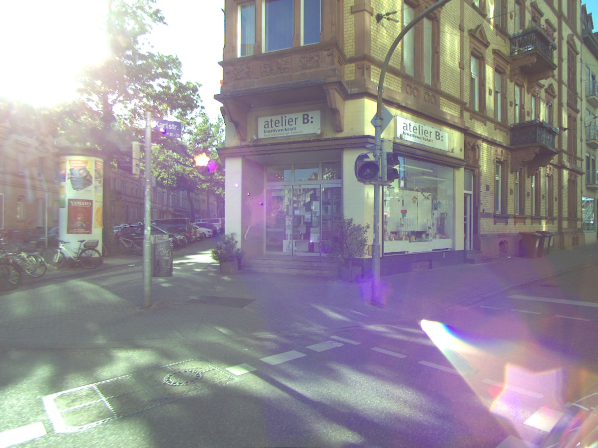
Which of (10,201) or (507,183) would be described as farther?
(10,201)

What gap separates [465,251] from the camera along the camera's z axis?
12.9 m

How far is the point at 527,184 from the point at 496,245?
464 centimetres

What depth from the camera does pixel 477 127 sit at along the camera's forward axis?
552 inches

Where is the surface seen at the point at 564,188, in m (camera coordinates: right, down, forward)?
(14.72, -1.91, 21.11)

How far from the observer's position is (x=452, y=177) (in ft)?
41.4

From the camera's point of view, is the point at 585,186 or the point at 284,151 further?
the point at 585,186

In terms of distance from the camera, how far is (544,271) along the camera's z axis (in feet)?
38.3

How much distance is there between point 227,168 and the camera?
10.7 meters

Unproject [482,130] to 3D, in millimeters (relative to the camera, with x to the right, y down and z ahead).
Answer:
(6942, -3398, 14265)

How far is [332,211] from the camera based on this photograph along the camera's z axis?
11.2 m

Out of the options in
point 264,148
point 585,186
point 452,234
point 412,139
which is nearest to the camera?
point 264,148

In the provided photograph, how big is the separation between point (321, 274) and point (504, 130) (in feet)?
36.8

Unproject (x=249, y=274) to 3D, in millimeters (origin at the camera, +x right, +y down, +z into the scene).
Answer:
(-1297, 1261, 9669)

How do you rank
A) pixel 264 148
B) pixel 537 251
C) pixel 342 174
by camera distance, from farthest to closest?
pixel 537 251 > pixel 264 148 > pixel 342 174

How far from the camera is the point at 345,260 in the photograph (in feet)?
31.0

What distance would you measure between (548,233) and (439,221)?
724 cm

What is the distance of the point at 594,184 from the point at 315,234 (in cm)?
2490

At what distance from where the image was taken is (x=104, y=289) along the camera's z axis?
26.9ft

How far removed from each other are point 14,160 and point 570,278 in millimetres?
38482

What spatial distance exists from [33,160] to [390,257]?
120ft

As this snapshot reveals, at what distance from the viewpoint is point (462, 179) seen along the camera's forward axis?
42.0 feet

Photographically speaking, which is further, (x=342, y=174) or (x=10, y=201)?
(x=10, y=201)
